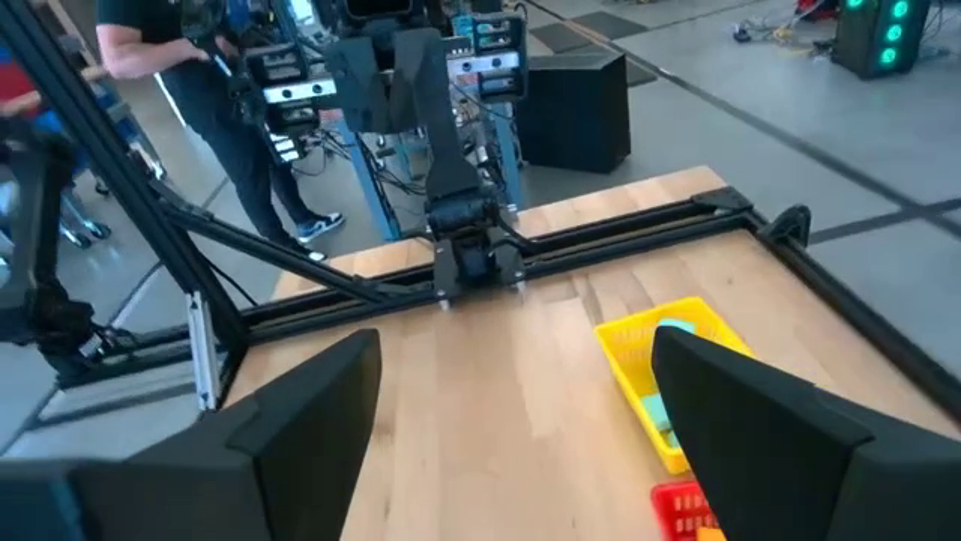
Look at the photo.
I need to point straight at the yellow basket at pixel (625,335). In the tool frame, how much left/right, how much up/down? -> 137 millimetres right / 181 millimetres down.
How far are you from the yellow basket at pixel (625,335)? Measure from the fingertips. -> Around 408 millimetres.
